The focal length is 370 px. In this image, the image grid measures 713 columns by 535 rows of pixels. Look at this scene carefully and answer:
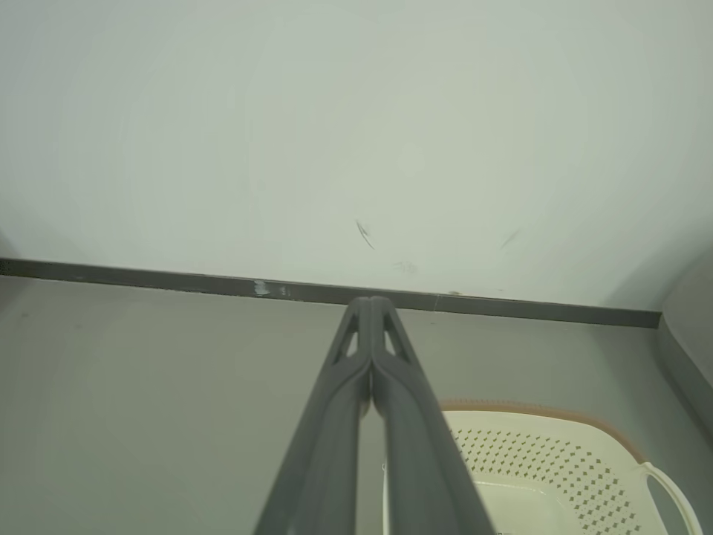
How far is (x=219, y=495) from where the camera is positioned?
1.473 ft

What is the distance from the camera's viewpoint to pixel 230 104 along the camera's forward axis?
0.503 meters

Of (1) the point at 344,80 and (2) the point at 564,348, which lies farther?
(2) the point at 564,348

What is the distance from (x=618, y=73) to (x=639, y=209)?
231mm

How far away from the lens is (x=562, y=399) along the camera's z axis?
1.882ft

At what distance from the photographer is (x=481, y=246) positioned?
2.039 ft

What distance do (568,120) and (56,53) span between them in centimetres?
69.7

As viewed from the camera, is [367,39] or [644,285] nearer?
[367,39]

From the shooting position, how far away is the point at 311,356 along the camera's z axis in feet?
2.015

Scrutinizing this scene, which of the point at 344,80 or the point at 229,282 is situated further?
the point at 229,282

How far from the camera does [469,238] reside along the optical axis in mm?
613

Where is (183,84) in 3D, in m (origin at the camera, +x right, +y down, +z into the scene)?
(-0.235, -0.249, 0.491)

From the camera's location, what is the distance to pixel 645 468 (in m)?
0.350

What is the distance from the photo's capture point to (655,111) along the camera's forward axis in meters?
0.446

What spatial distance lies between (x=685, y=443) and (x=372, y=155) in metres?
0.659

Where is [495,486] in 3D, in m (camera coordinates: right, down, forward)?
(0.179, 0.284, 0.460)

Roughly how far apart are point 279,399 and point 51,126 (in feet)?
1.756

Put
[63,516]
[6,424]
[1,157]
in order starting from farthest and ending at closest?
[1,157] > [6,424] > [63,516]

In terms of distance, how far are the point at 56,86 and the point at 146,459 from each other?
1.722 feet

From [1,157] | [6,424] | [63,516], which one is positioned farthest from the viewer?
[1,157]

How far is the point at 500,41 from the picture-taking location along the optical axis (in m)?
0.418

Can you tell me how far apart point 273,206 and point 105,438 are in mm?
400

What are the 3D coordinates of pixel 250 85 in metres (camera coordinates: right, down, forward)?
(-0.142, -0.244, 0.484)
